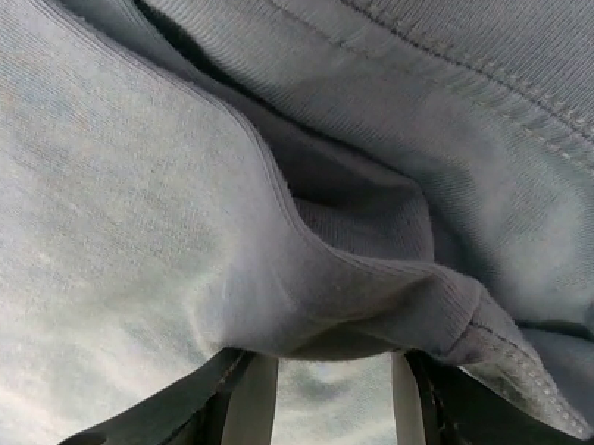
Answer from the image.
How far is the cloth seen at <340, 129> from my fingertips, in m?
Something like 0.057 m.
